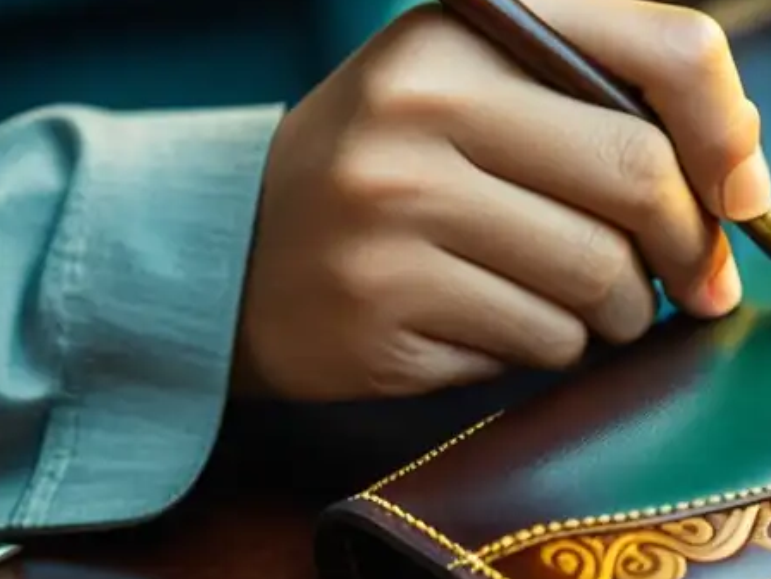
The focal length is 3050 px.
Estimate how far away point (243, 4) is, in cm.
81.5
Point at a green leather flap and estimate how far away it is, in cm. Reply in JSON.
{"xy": [754, 436], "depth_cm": 57.4}
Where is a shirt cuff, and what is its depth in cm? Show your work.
Location: (147, 307)
Endpoints: (97, 522), (193, 114)
Size in the image = sqrt((193 - 97)**2 + (522 - 114)**2) = 419 px
Real size ~ 8.7 cm
Depth = focal length * real size / size in the image = 3050 * 8.7 / 419 = 63.3 cm
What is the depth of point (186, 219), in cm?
63.3
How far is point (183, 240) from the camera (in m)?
0.631
